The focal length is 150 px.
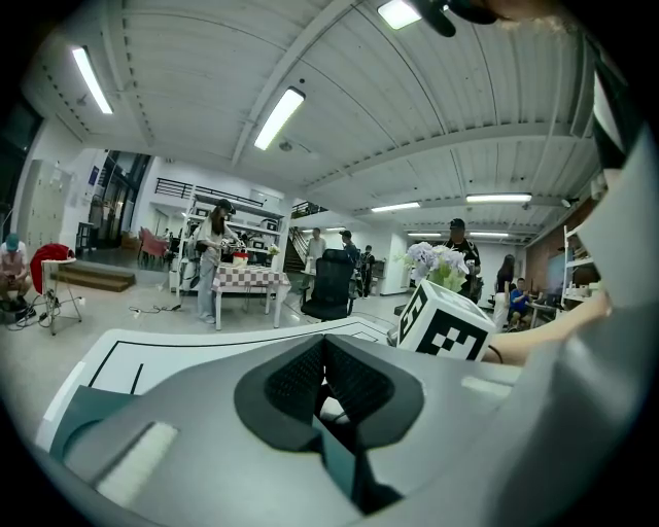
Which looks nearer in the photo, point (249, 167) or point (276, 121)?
point (276, 121)

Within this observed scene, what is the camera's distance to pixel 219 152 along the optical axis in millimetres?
2391

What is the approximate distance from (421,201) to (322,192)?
2641mm

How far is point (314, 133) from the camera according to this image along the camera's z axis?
1.973 meters

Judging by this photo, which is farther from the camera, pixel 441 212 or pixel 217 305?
pixel 441 212

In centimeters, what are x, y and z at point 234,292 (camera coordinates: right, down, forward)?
(-200.2, 68.4, 303.6)

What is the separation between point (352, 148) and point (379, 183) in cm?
120.0

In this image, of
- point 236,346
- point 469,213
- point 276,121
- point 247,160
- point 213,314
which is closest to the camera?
point 236,346

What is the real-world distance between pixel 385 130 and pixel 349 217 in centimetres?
322.1

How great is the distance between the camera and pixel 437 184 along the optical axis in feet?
8.576

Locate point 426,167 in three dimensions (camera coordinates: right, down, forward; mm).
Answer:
(1764, -1666, 2216)

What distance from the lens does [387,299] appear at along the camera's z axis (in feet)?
15.526

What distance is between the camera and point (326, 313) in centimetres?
154.8

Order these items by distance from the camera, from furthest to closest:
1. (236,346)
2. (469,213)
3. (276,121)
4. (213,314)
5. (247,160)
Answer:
(469,213)
(247,160)
(213,314)
(276,121)
(236,346)

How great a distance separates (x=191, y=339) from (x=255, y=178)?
3.905 m

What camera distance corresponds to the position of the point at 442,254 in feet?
0.930

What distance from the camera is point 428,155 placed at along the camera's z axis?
1931 mm

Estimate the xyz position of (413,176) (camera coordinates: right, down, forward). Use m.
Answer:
(1.696, -1.667, 2.593)

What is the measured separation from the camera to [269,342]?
34.6 centimetres

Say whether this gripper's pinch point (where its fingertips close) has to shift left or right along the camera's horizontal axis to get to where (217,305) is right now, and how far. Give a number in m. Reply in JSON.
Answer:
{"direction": "left", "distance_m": 1.231}

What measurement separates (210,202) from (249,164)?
129.5cm

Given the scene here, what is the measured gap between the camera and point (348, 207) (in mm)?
4886

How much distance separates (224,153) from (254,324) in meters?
3.287

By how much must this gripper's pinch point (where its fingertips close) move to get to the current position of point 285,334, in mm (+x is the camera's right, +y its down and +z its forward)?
(-123, 150, 292)

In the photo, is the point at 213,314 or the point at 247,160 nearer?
the point at 213,314

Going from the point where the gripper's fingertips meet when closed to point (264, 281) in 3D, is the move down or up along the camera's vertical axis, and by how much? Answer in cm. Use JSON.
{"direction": "down", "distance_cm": 18.6}

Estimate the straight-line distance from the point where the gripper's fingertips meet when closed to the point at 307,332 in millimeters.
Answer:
361
